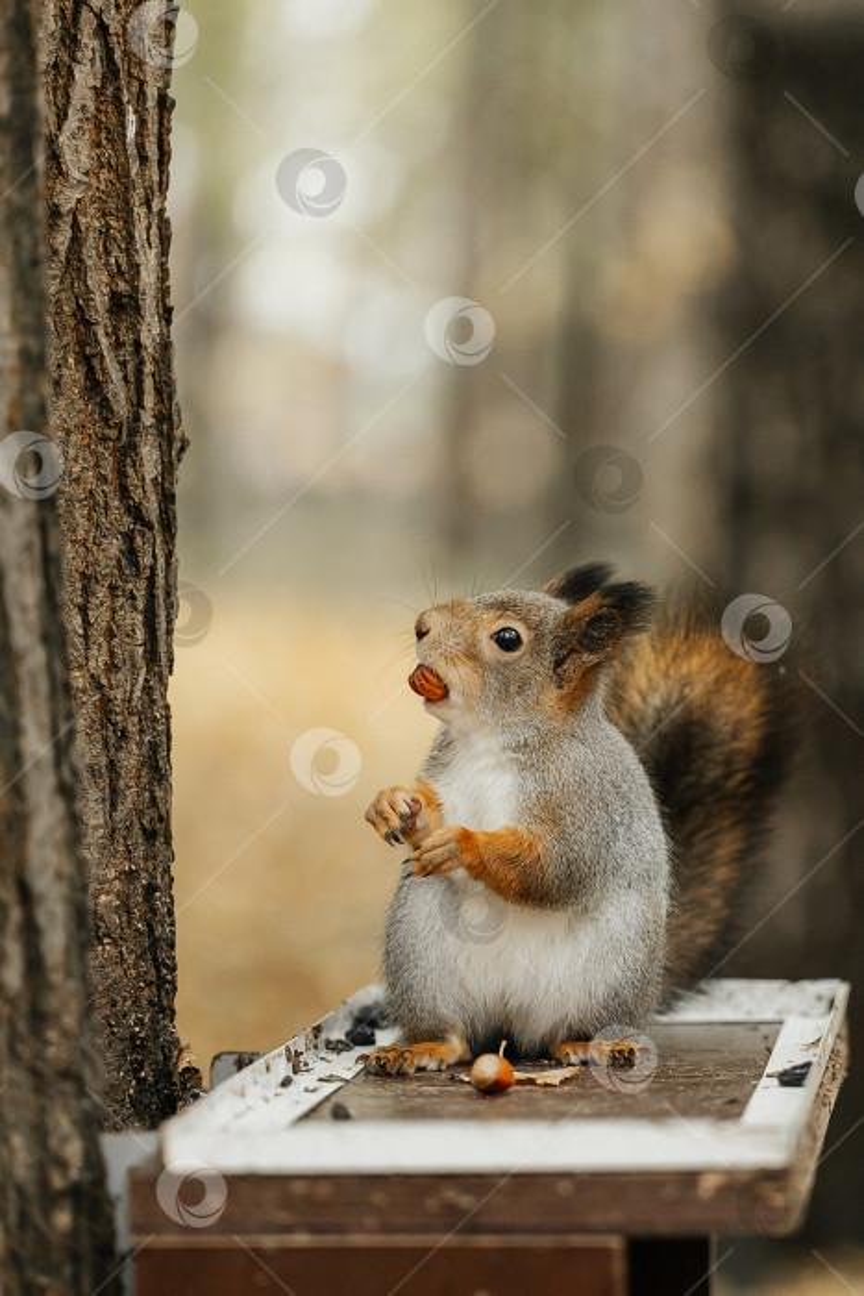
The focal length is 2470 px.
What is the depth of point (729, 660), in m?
1.313
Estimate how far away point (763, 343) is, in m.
1.618
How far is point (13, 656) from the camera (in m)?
0.866
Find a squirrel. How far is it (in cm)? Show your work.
Pixel: (570, 815)
Opposite edges: (467, 1059), (655, 597)
Apparent size = sqrt((655 - 467)^2 + (1059 - 597)^2) = 499 px
True size: about 22.6 cm
Depth = focal length * true size / apparent size = 2470 * 22.6 / 499 = 111.9 cm
